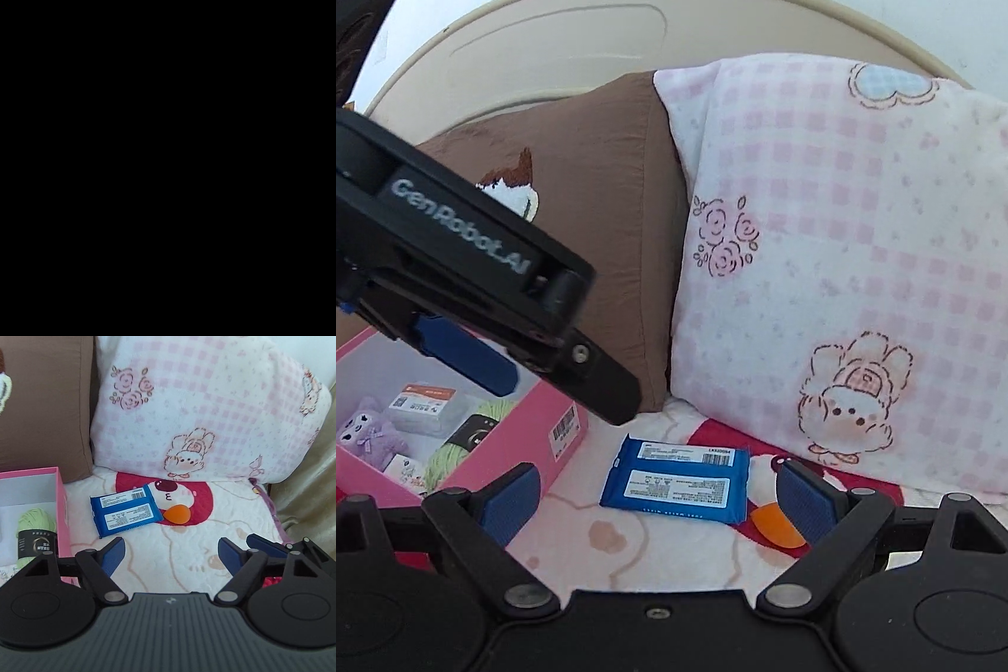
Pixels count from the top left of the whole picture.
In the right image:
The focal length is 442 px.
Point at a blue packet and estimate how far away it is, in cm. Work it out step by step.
Position in the image: (676, 481)
Endpoints: (610, 471), (746, 488)
Apparent span = √((746 − 610)² + (488 − 471)²) = 137 px
True span ≈ 12.7 cm
Depth = focal length × true span / apparent span = 442 × 12.7 / 137 = 41.0 cm
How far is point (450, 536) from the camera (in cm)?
7.1
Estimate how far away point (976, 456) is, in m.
0.329
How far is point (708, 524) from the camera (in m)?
0.362
